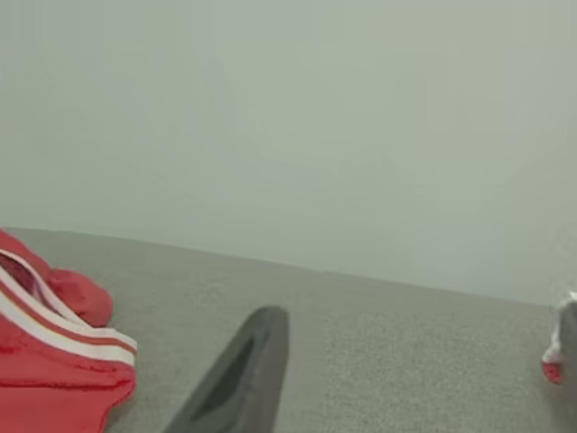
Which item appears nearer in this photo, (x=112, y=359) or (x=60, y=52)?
(x=112, y=359)

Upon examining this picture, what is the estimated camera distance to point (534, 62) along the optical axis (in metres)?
0.601

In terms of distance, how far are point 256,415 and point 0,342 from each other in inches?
11.01

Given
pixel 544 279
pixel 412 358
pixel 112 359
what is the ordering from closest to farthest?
pixel 112 359 < pixel 412 358 < pixel 544 279

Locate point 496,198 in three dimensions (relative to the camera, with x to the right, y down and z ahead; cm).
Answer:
(20.1, -1.9, 63.9)

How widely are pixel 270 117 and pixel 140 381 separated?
360mm

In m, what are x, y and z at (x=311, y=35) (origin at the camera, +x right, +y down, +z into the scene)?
(0.024, -0.158, 0.630)

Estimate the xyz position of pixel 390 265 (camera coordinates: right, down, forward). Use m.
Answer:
(0.103, 0.048, 0.675)

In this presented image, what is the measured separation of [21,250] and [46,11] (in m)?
0.345

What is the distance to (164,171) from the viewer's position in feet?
2.261

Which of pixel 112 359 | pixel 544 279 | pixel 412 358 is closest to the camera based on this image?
pixel 112 359

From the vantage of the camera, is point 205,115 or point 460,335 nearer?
point 460,335

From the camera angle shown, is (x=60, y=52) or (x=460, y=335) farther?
(x=60, y=52)

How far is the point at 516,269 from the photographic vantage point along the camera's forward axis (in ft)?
2.150

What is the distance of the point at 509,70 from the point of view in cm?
60.7

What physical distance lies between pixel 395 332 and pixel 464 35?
0.313m

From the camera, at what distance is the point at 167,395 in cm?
33.4

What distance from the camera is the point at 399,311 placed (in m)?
0.446

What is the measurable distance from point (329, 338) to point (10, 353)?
166mm

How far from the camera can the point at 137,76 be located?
66.8cm

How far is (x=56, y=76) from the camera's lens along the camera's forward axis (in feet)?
2.237

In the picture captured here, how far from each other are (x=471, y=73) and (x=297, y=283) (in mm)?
275

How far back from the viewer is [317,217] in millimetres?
676
